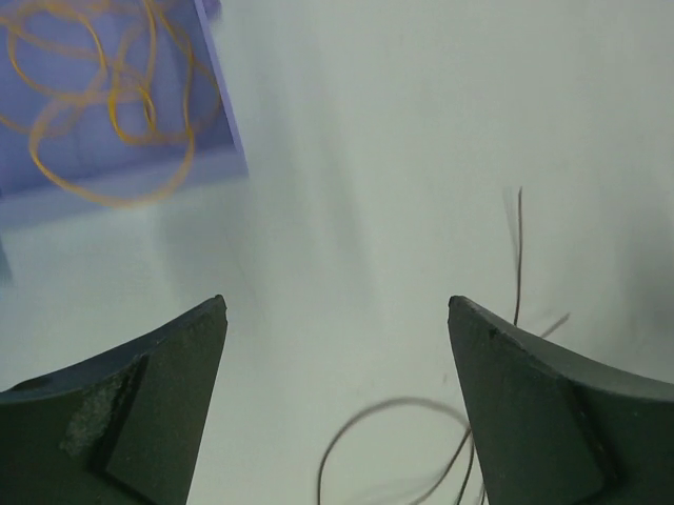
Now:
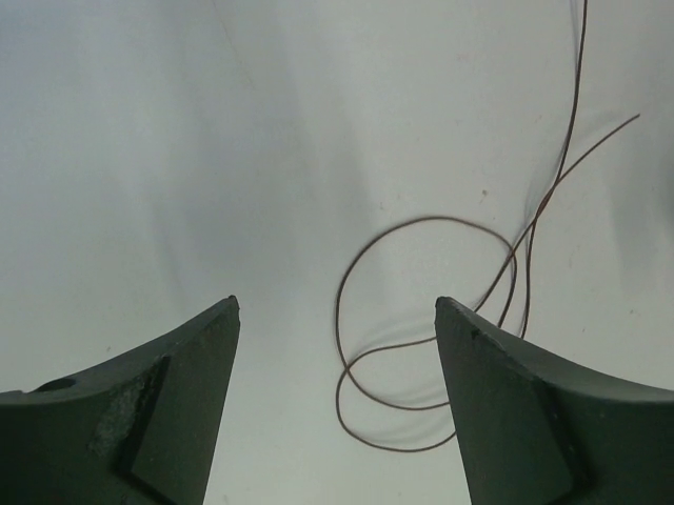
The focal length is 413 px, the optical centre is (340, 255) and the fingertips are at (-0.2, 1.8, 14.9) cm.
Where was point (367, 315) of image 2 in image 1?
[344, 487]
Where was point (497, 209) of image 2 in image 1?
[456, 391]
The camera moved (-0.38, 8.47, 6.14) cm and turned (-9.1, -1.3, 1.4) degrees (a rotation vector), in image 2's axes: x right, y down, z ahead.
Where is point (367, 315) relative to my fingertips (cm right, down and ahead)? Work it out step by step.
Same point in image 1: (344, 487)
Lens distortion: small
Without the rotation = (344, 487) rotated by (9.1, 1.3, -1.4) degrees = (357, 407)
Disparity in y = 407 - 315 = 92 px
Pixels from centre = 407 - 255 = 152 px
Depth = (focal length * move down - pixels from centre * move ahead) / disparity = (413 * 8.47 - 152 * 6.14) / 92 = (3498.11 - 933.28) / 92 = 2564.83 / 92 = 27.9 cm
Right of the camera = (x - centre x) * depth / focal length = (367 - 340) * 27.9 / 413 = 1.8 cm
Down from the camera = (y - centre y) * depth / focal length = (315 - 255) * 27.9 / 413 = 4.1 cm
From the fingertips = (right, down, depth) - fingertips = (1.8, 4.1, 27.9) - (-0.2, 1.8, 14.9) = (2.0, 2.3, 13.0) cm
Would the fingertips close on that exact spot? no
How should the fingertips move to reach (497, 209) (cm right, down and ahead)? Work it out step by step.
Same point in image 1: (456, 391)
Lens distortion: small
Without the rotation = (456, 391) rotated by (9.1, 1.3, -1.4) degrees = (464, 319)
Disparity in y = 319 - 209 = 110 px
Pixels from centre = 319 - 255 = 64 px
Depth = (focal length * move down - pixels from centre * move ahead) / disparity = (413 * 8.47 - 64 * 6.14) / 110 = (3498.11 - 392.96) / 110 = 3105.15 / 110 = 28.2 cm
Right of the camera = (x - centre x) * depth / focal length = (497 - 340) * 28.2 / 413 = 10.7 cm
Down from the camera = (y - centre y) * depth / focal length = (209 - 255) * 28.2 / 413 = -3.1 cm
From the fingertips = (right, down, depth) - fingertips = (10.7, -3.1, 28.2) - (-0.2, 1.8, 14.9) = (10.9, -4.9, 13.3) cm
Would the fingertips close on that exact spot? no
